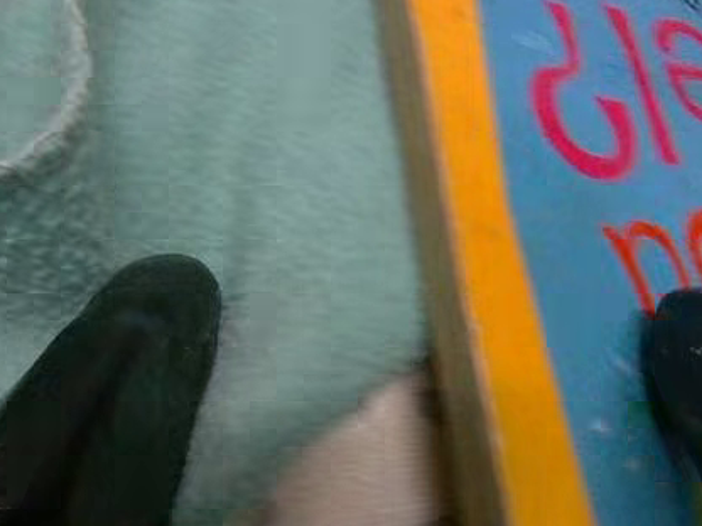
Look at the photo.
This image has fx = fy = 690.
Which of point <284, 9> and point <34, 201> is at the front, depth-wise? Return JSON.
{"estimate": "point <34, 201>"}
Give the depth of point <213, 44> relative to the camera. (in inches) Return JSON.
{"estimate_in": 4.2}
depth from camera for the teal blanket @ <181, 115>
(in inches) Return JSON.
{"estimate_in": 4.0}
The teal blanket @ <181, 115> is how far from point <34, 201>? (in inches) Return JSON.
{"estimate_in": 1.0}
How far from the camera would you say point <670, 272> is? (in inches) Return JSON.
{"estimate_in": 4.4}
Camera distance of point <149, 81>? (in inches) Return JSON.
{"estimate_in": 4.0}
